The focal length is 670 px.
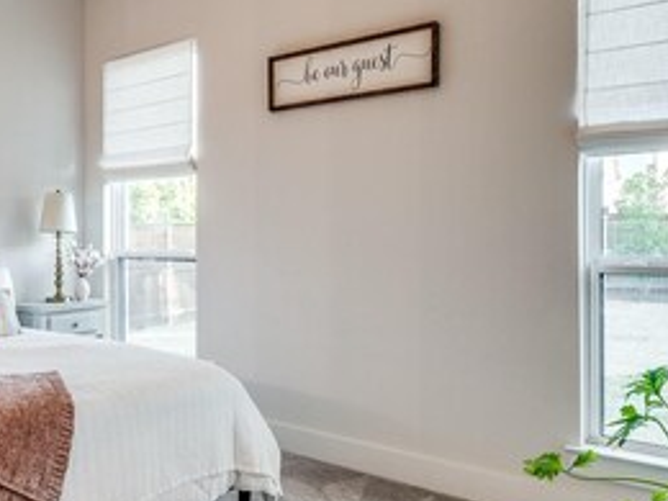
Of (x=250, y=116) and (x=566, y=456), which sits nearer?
(x=566, y=456)

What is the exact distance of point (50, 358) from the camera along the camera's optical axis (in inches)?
100

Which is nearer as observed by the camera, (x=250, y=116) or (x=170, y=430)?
(x=170, y=430)

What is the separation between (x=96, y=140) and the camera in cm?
439

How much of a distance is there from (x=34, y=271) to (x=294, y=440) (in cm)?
201

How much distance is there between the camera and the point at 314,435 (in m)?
3.59

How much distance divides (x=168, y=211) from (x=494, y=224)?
6.74ft

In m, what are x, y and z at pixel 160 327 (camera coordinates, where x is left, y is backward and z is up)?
(1.18, -4.33, -0.51)

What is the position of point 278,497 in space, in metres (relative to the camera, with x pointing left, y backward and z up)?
(0.26, -2.88, -1.04)

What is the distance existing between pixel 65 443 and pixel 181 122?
2.51 m

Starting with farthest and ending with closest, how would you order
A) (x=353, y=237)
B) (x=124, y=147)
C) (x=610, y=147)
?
1. (x=124, y=147)
2. (x=353, y=237)
3. (x=610, y=147)

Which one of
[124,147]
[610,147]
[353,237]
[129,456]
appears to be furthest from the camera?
[124,147]

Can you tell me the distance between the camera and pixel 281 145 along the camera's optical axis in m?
3.68

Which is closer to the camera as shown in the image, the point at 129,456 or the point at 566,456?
the point at 129,456

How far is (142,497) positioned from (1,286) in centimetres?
183

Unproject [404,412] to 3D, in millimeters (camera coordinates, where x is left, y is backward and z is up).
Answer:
(-285, -3353, -762)

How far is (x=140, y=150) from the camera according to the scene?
165 inches

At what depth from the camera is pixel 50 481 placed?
6.09 ft

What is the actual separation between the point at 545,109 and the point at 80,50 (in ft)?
10.1

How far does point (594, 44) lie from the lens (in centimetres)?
293

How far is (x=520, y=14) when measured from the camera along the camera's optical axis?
3.06m

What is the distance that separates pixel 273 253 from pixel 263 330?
44cm

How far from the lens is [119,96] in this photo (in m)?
4.27
